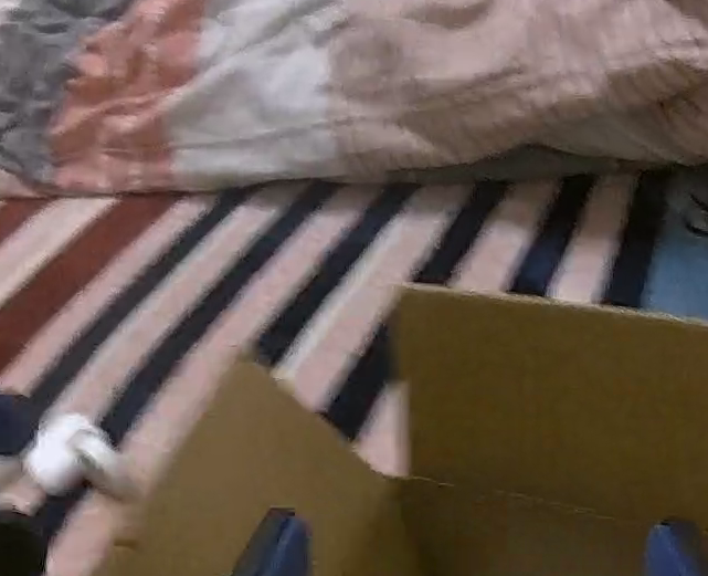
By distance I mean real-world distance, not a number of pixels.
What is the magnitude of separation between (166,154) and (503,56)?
31.3 centimetres

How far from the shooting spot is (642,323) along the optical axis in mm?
177

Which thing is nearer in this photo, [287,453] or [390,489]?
[287,453]

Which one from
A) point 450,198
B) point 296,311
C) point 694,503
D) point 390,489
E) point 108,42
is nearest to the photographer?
point 694,503

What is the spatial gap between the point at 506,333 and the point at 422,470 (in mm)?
62

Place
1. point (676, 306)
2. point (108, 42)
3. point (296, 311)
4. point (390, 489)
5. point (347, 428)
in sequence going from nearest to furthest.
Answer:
point (390, 489) → point (347, 428) → point (676, 306) → point (296, 311) → point (108, 42)

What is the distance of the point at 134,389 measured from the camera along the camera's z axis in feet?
1.412

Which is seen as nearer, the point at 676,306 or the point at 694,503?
the point at 694,503

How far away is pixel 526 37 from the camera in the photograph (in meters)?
0.461

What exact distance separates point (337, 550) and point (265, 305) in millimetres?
285

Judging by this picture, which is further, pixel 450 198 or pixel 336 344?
pixel 450 198

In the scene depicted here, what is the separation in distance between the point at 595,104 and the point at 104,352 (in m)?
0.382

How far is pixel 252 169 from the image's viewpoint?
22.69 inches

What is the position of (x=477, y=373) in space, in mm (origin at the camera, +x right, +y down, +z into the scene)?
(38, 26, 205)

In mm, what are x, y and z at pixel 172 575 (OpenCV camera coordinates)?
(-51, 74, 166)

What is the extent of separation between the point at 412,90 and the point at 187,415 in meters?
0.286

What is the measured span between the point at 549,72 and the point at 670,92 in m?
0.086

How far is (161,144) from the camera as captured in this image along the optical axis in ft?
1.975

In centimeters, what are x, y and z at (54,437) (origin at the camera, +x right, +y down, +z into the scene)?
(-19.0, 8.7, 39.0)

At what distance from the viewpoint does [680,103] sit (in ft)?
1.466

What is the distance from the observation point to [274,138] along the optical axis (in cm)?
56.0

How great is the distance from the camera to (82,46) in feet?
2.122

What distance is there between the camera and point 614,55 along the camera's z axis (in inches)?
16.49
